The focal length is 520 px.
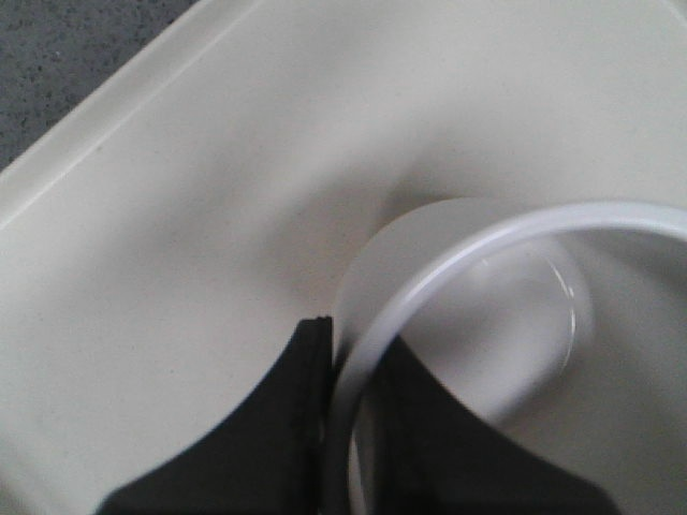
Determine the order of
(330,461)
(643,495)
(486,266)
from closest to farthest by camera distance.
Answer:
(330,461), (643,495), (486,266)

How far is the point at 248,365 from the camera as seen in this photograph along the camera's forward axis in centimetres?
18.7

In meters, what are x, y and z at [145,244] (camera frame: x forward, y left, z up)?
(0.187, 0.070, -0.004)

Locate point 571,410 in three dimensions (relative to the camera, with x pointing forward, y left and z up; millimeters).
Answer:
(169, -72, -56)

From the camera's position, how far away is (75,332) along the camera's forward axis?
0.185 metres

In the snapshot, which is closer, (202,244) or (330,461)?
(330,461)

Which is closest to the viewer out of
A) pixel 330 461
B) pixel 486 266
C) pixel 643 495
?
pixel 330 461

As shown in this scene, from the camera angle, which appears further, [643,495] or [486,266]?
[486,266]

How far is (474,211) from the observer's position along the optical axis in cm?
17.0

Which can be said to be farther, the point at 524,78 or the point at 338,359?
the point at 524,78

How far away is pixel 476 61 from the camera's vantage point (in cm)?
19.6

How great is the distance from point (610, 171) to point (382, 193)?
8.5 cm

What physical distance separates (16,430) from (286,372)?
0.143 metres

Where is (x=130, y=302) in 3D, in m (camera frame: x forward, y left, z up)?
(0.186, 0.075, -0.024)

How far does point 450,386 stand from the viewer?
18.0 cm

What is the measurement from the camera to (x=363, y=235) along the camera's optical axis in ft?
0.626

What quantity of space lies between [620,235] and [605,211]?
0.132 ft

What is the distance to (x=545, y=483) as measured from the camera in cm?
6.2

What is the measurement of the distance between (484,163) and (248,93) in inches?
3.54

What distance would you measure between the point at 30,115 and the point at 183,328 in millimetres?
94

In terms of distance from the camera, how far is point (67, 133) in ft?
0.588

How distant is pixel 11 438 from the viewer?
183 millimetres

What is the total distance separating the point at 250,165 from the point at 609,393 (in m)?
0.138
